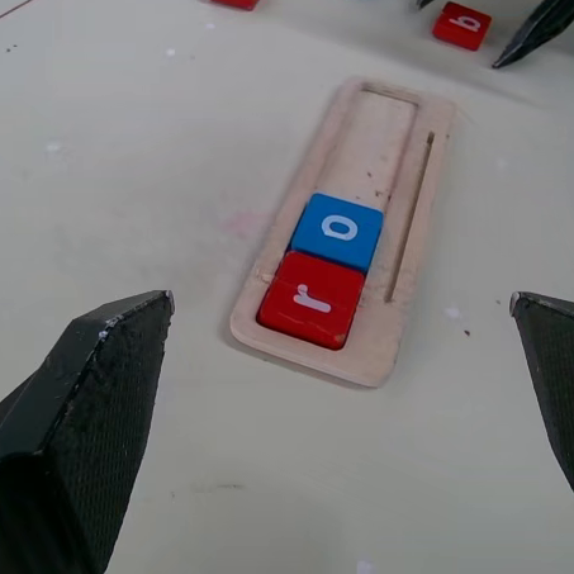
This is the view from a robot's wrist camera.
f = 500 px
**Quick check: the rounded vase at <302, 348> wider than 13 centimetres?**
not in frame

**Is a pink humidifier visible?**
no

